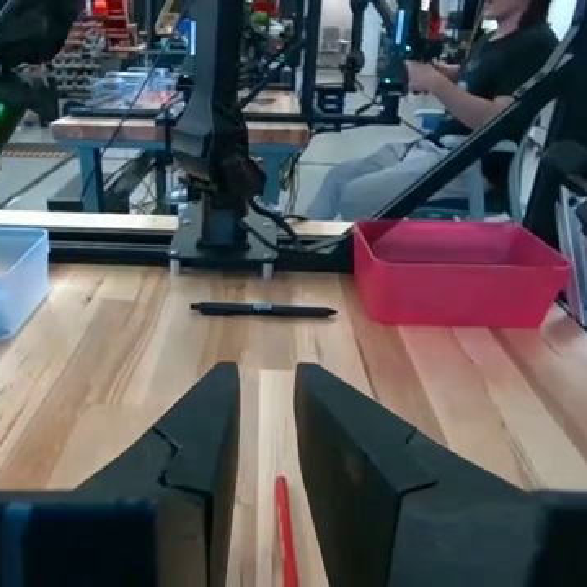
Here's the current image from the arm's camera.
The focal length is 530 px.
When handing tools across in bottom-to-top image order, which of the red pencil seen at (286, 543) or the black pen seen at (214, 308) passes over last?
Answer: the black pen
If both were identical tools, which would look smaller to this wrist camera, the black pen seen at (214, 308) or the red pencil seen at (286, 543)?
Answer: the black pen
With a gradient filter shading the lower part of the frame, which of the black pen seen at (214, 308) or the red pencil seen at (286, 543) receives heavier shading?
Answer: the red pencil
